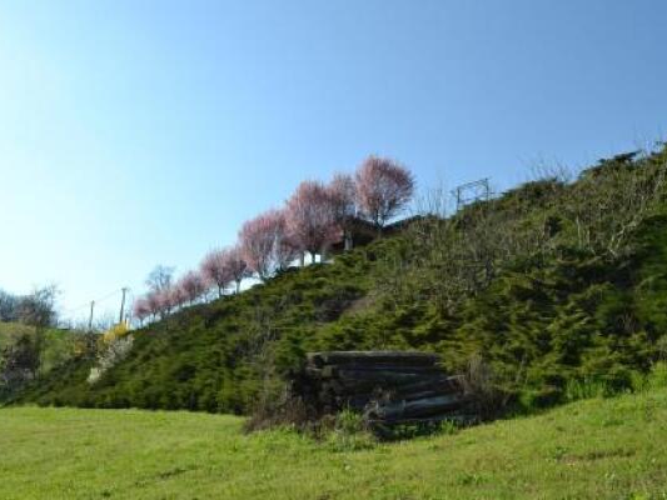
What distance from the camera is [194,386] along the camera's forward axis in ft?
69.2

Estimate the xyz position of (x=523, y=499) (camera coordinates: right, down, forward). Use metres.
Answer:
(1.48, 1.94, 5.45)

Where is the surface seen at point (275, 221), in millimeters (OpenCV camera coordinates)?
(-4099, -2002, 49441)

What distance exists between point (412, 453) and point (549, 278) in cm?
832

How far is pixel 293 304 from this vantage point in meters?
26.5

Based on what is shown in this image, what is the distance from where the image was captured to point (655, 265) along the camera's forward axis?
14561mm

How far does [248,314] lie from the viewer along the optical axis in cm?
2758

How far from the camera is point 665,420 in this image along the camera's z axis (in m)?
8.01

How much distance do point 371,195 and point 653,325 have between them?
2904 centimetres

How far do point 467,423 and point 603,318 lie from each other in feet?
14.1

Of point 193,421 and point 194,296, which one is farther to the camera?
point 194,296

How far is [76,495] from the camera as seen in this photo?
788 cm

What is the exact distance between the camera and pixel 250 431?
11.7 meters

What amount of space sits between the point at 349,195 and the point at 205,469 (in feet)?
116

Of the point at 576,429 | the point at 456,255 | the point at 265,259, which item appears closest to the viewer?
the point at 576,429

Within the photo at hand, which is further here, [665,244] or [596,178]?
[596,178]

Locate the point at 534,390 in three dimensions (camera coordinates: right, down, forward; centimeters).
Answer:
(316, 221, 1102)

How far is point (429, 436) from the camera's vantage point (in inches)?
392

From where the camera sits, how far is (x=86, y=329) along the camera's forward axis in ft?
172

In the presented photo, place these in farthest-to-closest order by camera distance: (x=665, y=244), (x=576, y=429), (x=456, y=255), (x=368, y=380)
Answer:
1. (x=456, y=255)
2. (x=665, y=244)
3. (x=368, y=380)
4. (x=576, y=429)

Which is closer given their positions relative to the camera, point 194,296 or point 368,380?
point 368,380

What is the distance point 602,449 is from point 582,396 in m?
3.86

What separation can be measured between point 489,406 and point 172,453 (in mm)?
4952
